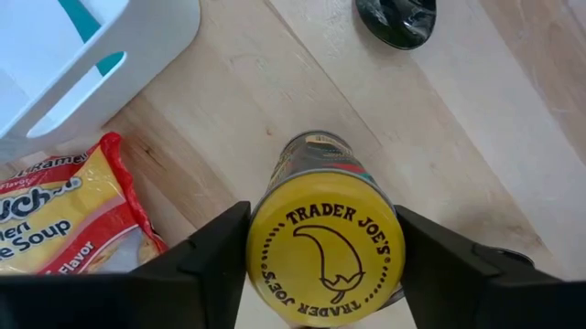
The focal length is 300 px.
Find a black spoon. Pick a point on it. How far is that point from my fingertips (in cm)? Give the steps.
Where the fingertips would meet: at (321, 215), depth ≈ 10.9 cm
Black spoon: at (395, 21), depth ≈ 14.6 cm
Forward = object depth - fingertip depth = 14.6 - 10.9 = 3.7 cm
Right of the fingertips ≈ 4.0 cm
Down from the fingertips ≈ -9.0 cm
Total distance = √(forward² + right² + down²) = √(3.7² + 4.0² + (-9.0)²) = 10.5 cm
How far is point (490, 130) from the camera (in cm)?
17.8
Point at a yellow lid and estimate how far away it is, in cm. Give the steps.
Position in the image: (322, 251)
Edge pixels: (247, 249), (404, 249)
Apparent size = 404 - 247 = 157 px
True size ≈ 4.4 cm
Distance from the camera = focal length · true size / apparent size = 300 · 4.4 / 157 = 8.4 cm
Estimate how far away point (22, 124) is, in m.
0.113
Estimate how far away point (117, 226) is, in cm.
17.8
